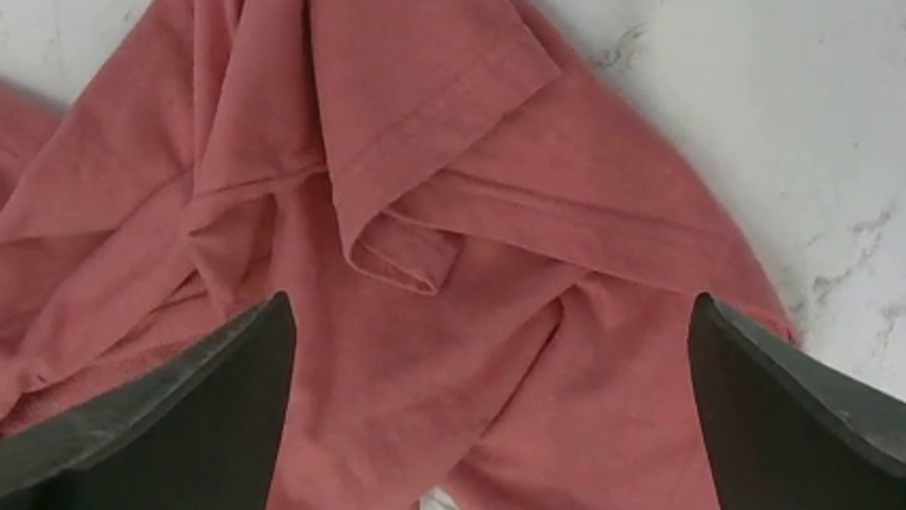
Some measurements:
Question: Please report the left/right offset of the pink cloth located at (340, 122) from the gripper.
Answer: 4.9 centimeters to the left, roughly.

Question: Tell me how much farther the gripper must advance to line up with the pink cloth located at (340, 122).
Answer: Looks like 11.7 centimeters.

